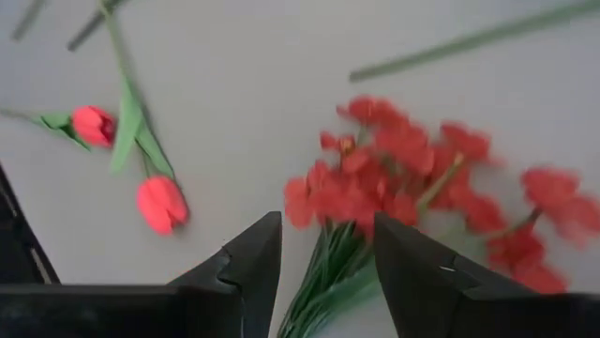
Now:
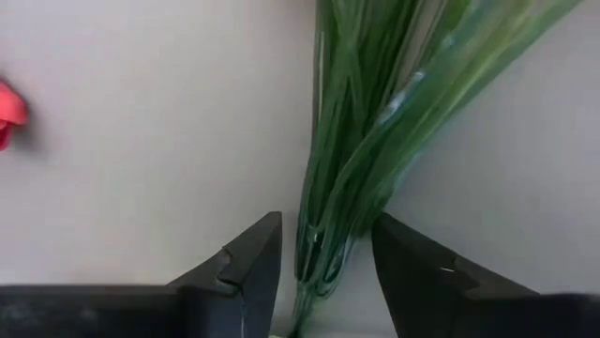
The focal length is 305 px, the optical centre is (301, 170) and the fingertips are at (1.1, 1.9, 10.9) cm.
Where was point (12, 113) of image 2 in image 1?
[184, 219]
